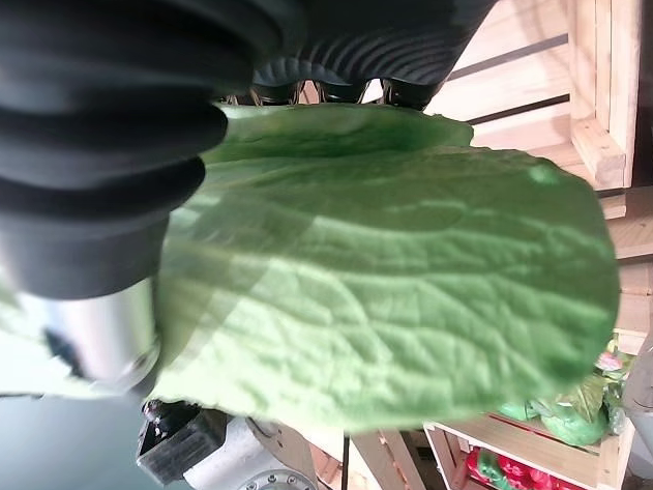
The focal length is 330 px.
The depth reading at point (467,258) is 10 cm.
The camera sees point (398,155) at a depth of 12 cm.
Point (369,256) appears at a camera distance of 10 cm.
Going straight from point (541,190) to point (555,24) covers 50 cm.
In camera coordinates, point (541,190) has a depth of 9 cm.
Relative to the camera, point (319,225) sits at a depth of 10 cm.
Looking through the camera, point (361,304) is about 10 cm away.
